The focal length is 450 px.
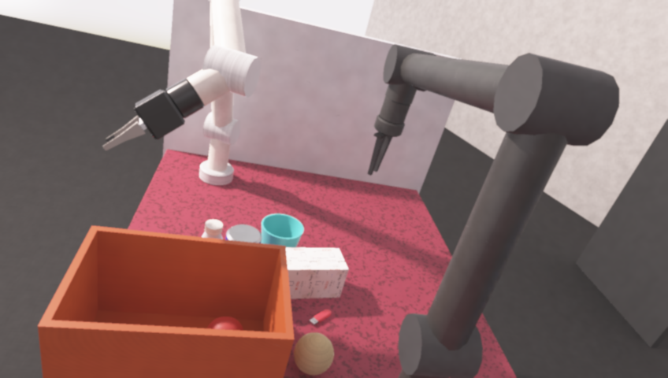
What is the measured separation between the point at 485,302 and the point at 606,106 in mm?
272

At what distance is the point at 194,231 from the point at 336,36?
62.5 cm

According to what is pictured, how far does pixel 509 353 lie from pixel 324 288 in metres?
1.520

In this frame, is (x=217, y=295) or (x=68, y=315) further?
(x=217, y=295)

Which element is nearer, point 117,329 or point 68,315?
point 117,329

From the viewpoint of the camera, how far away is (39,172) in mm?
2381

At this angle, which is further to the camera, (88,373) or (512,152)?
(88,373)

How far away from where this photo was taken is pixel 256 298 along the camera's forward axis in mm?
797

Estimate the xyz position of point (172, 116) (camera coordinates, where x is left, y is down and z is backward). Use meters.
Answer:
(0.250, -0.112, -0.695)

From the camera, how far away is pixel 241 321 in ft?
2.662

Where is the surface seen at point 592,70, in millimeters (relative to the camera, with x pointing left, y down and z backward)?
(-267, -122, -463)

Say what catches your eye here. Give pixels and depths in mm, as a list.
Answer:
- box (316, 272): 878 mm
- ball (313, 353): 719 mm
- USB stick (321, 316): 860 mm

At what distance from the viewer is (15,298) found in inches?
65.91

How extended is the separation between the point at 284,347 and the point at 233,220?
531mm

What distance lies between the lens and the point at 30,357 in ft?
4.881

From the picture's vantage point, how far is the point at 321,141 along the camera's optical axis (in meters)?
1.346

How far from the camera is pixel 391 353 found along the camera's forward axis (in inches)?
32.96

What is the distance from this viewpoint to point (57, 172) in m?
2.420
